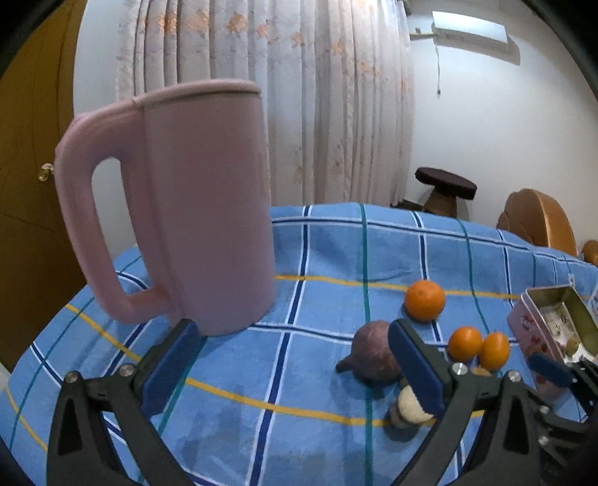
1. Camera distance of the point at column 109, row 237 in mm?
604
2. Who's closer to the camera, the point at column 276, row 240 or the point at column 217, row 172?
point at column 217, row 172
3. What's the distance to the point at column 287, row 291 from the camera position in mm?
259
